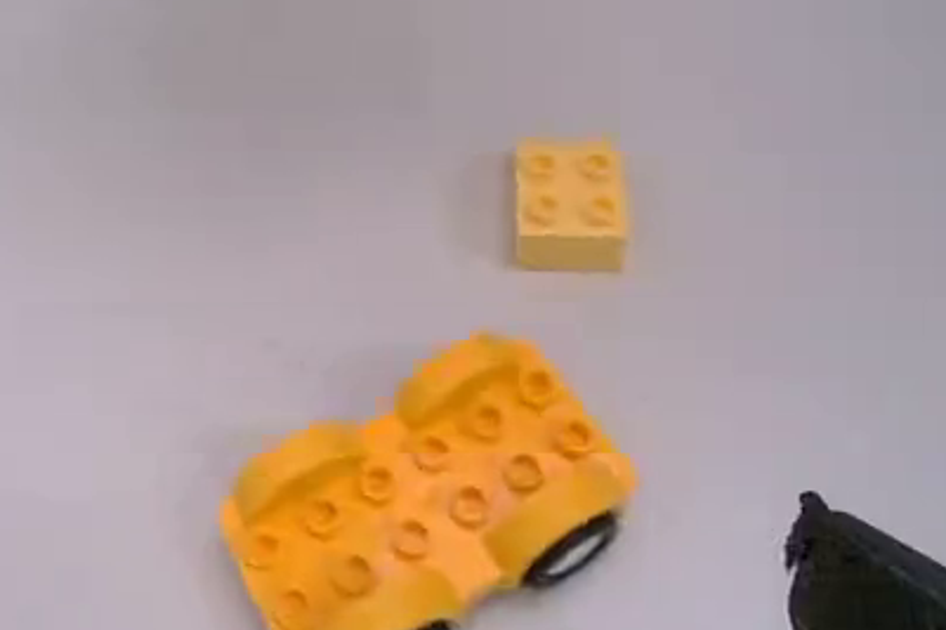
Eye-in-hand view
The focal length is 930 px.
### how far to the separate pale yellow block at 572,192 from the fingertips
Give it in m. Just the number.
0.200

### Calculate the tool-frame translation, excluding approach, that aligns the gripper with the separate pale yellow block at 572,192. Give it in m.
right by 0.069; down by 0.037

